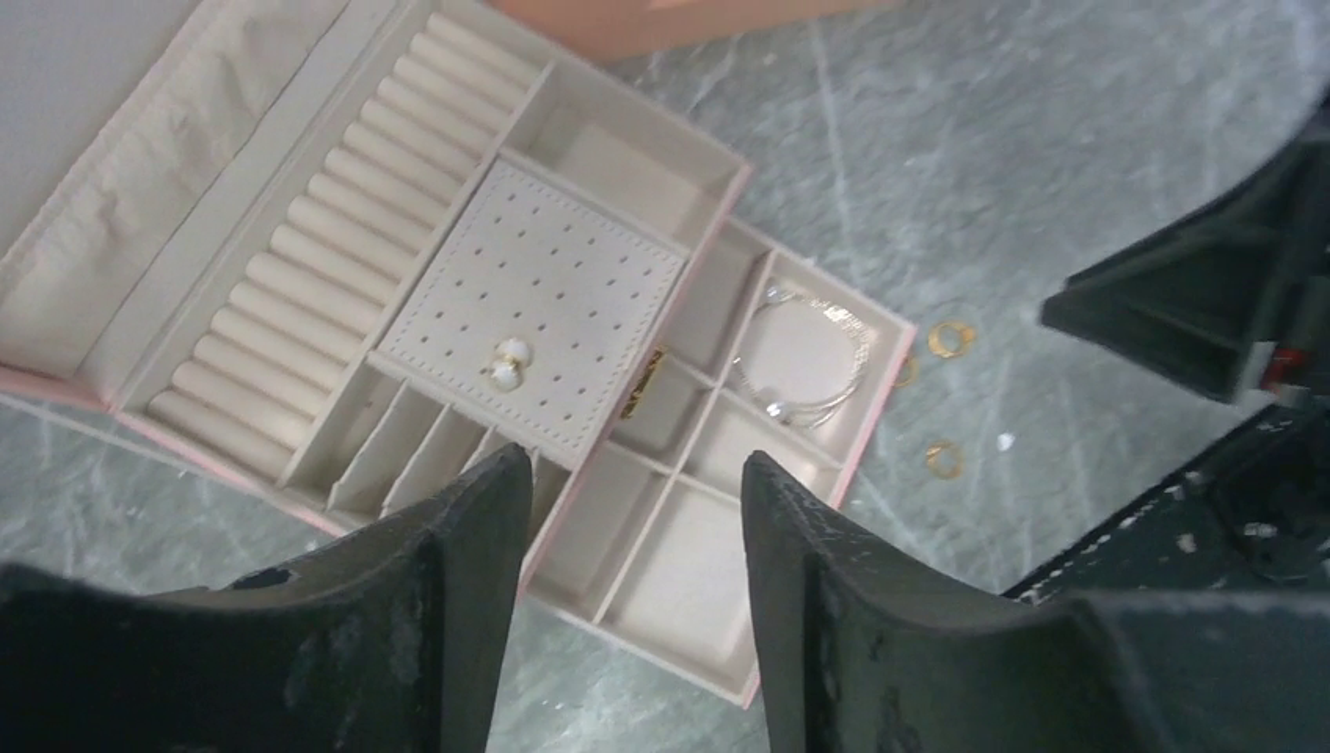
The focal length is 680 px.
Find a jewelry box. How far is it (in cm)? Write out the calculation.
Position in the image: (422, 270)
Opposite edges: (102, 133), (854, 468)
Size in the image = sqrt((854 - 102)^2 + (468 - 133)^2) = 823 px
True size: about 34.1 cm
Depth = focal length * true size / size in the image = 680 * 34.1 / 823 = 28.2 cm
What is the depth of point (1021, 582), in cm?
39.5
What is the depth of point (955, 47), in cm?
44.1
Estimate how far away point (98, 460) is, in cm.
32.1
